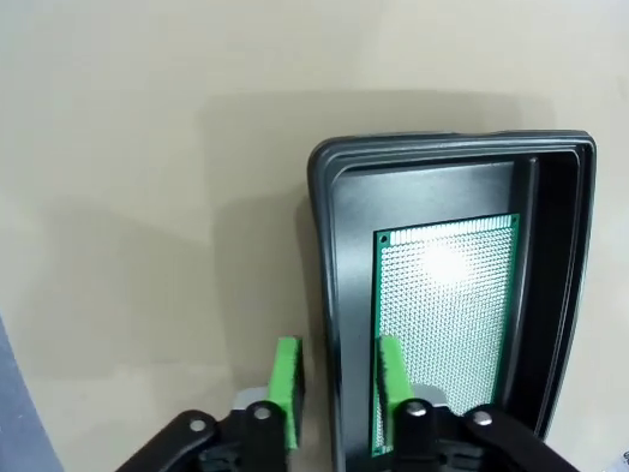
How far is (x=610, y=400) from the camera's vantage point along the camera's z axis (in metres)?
0.308

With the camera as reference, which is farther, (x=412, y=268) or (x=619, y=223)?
(x=619, y=223)

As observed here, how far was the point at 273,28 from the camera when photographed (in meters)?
0.136

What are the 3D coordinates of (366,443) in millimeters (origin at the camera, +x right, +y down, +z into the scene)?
(25, 102, 195)

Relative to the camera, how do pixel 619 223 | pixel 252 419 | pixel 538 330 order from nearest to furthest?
pixel 252 419, pixel 538 330, pixel 619 223

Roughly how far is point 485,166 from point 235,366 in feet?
0.441

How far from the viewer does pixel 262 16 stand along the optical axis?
13.3cm

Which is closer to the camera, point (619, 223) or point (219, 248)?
point (219, 248)

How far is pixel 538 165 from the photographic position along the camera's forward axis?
18.3 cm

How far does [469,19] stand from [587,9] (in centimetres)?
9.6

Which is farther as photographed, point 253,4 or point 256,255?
point 256,255

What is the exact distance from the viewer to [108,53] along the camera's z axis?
0.392ft

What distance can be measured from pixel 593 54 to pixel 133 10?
23.0 cm

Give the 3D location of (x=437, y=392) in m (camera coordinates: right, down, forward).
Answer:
(0.037, 0.048, 0.123)

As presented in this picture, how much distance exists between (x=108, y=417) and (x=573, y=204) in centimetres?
22.1

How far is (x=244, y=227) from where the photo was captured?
152mm

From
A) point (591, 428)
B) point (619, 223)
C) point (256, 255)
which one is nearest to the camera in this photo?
point (256, 255)

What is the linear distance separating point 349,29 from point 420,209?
0.075 metres

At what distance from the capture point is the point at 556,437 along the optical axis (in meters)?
0.283

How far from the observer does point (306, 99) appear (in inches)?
5.79

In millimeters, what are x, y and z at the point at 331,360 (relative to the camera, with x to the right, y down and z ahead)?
(6, 43, 145)

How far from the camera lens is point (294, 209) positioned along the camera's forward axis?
0.157m

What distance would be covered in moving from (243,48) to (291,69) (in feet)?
0.060
